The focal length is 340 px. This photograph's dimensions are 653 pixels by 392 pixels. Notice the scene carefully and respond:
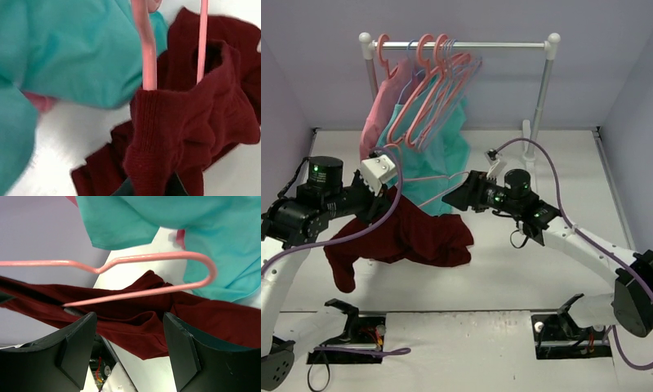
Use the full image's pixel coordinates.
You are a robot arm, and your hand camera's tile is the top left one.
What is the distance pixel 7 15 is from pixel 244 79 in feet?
0.920

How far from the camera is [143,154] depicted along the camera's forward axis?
0.100 metres

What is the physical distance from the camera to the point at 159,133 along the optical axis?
102 millimetres

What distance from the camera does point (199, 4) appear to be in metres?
0.470

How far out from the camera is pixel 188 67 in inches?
16.20

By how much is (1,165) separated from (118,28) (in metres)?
0.255

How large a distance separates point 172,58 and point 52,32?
163 mm

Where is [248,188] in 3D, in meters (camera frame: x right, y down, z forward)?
(0.151, 0.116, 0.412)

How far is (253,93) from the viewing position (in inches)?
16.08

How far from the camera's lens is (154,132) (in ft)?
0.333

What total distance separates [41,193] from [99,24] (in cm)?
23.6

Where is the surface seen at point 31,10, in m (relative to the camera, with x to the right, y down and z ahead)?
(-0.121, -0.108, 0.447)

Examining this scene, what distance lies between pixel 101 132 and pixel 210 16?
0.213 m

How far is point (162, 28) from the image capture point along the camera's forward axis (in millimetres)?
454

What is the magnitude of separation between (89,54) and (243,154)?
24.0 cm

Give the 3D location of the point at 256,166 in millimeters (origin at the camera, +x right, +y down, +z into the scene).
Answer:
(162, 87, 416)

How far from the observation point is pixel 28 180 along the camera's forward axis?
0.461 metres

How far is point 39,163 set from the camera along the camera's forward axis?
46.3 centimetres
